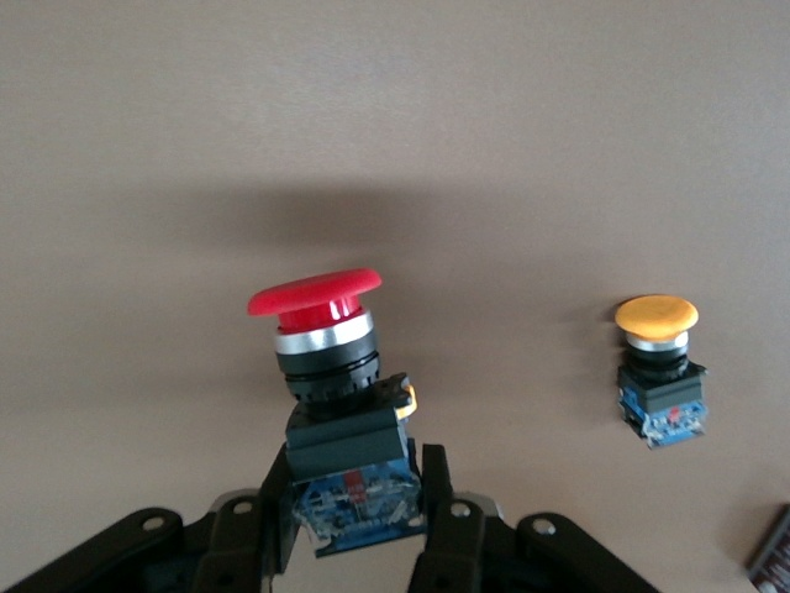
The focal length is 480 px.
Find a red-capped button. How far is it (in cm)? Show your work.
Position in the image: (311, 303)
Opposite edges: (255, 316), (371, 290)
Span in pixels = √((371 - 255)² + (316 - 290)²) = 119 px
Physical span ≈ 3.3 cm
Depth = focal length · physical span / span in pixels = 480 · 3.3 / 119 = 13.3 cm
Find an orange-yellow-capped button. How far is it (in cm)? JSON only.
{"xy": [657, 318], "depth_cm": 24.9}
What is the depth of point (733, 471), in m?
0.310
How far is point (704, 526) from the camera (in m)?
0.322
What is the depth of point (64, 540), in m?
0.281
